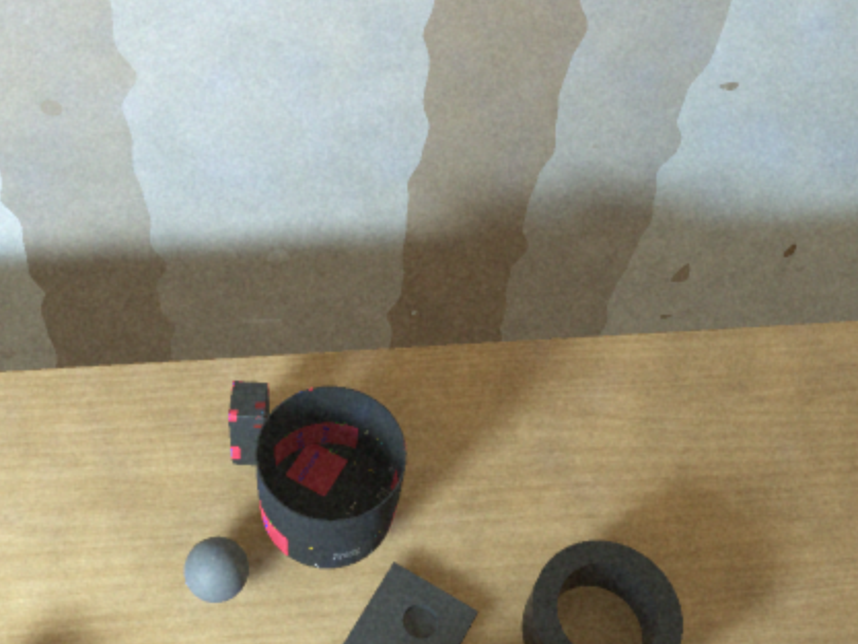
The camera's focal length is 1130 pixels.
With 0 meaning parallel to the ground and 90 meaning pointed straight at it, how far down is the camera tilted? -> 56°
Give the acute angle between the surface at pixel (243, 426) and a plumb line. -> 1°
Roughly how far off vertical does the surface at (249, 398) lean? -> 90°
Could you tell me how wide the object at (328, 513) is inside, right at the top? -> 111 mm
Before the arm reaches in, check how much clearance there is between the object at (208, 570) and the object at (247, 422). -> 77 mm
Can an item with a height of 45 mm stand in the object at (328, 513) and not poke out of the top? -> Yep
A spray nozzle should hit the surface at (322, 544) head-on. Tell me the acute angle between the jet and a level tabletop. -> 1°
